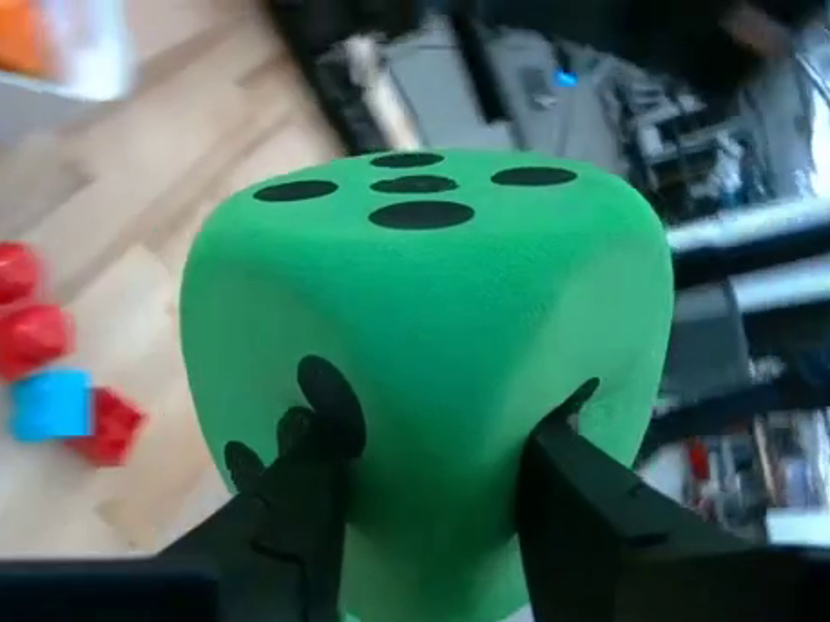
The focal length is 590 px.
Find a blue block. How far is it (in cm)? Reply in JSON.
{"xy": [53, 392], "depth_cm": 27.7}
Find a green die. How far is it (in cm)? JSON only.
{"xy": [423, 287], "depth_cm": 8.3}
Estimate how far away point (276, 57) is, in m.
0.53
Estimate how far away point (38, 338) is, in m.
0.27
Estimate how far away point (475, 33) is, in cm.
89.9
